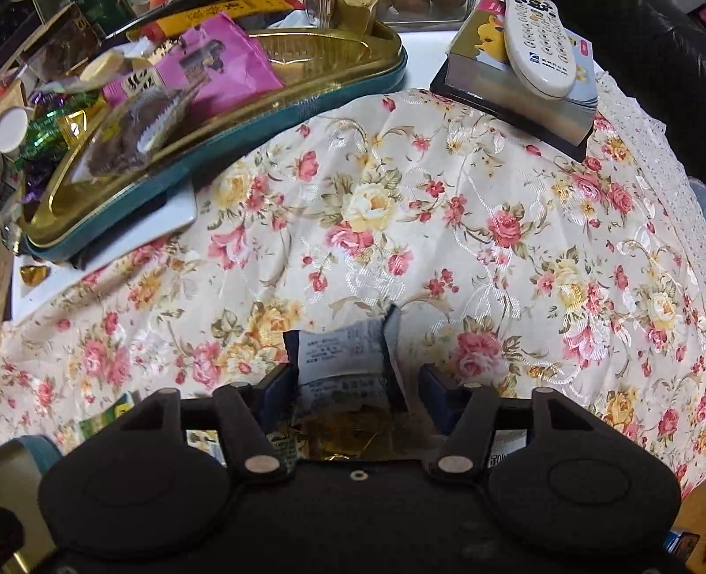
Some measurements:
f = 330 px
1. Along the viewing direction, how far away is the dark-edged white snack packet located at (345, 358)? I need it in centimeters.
~13.1 centimeters.
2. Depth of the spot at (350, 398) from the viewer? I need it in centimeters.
~12.5 centimeters.
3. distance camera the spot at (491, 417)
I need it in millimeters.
~75 millimeters.
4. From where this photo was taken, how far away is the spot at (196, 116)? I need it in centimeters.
~14.7 centimeters.
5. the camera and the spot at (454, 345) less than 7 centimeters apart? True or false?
False.
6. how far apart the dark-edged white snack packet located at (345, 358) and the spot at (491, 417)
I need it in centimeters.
~6.9 centimeters.
